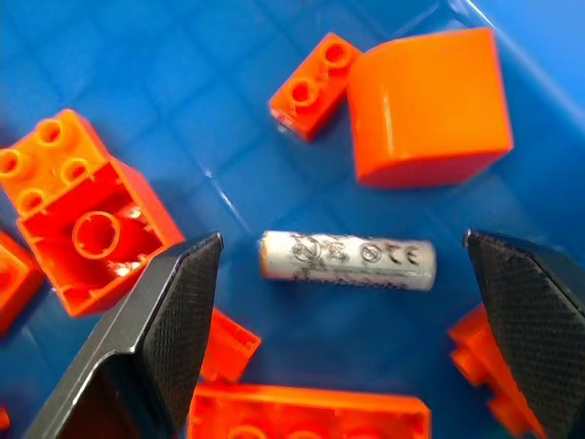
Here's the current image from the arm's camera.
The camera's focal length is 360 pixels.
What's the range from the camera to the silver-grey battery at column 348, row 261 (inches)? No need to be exact. about 4 in
Give me the depth of pixel column 445, row 316. Give it in inches. No need to be exact. about 4 in
How much distance lies between pixel column 147, row 360 and pixel column 409, row 421, point to point (inches)? No need to be exact. about 3 in
Farther one, pixel column 147, row 360 or pixel column 231, row 272? pixel column 231, row 272
